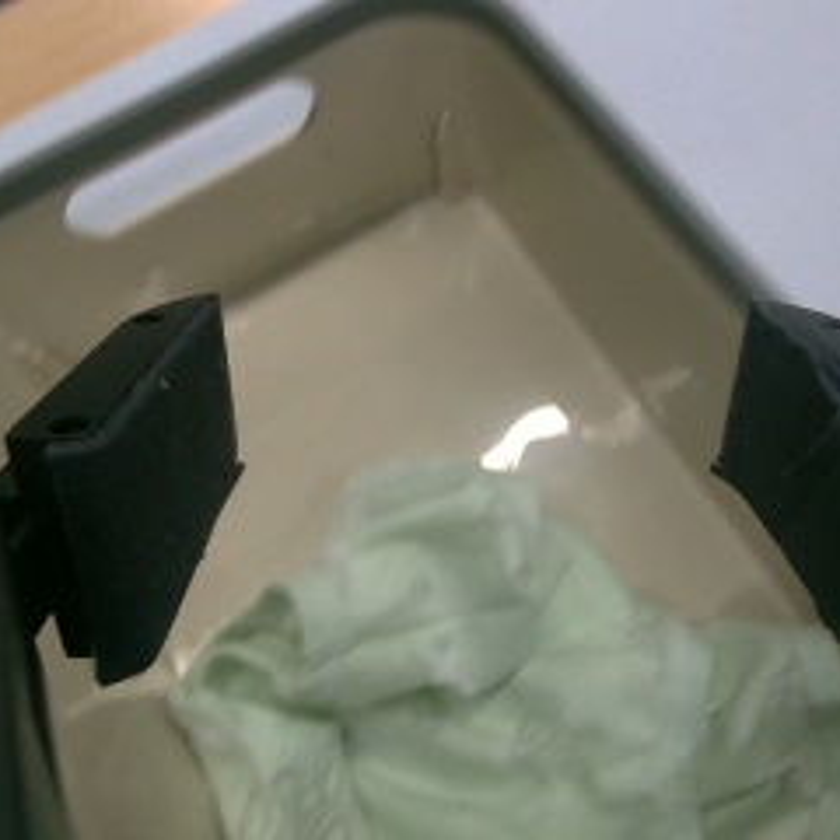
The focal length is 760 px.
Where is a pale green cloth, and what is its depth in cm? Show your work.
Position in the image: (512, 684)
Edges: (204, 651), (838, 651)
Span in pixels = 838 - 204 = 634 px
True span ≈ 16.9 cm
Distance from the camera = focal length * true span / span in pixels = 760 * 16.9 / 634 = 20.3 cm
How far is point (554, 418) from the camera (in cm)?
25.5
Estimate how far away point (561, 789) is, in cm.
19.6
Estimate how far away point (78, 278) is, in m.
0.24
